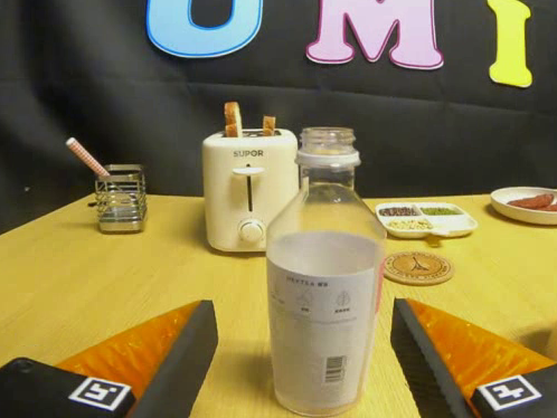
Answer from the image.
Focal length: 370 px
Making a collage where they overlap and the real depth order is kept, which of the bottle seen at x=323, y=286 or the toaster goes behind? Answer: The toaster
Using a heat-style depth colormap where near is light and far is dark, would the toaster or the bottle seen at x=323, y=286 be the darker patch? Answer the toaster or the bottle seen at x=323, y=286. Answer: The toaster
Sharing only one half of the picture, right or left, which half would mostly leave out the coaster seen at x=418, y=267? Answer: Left
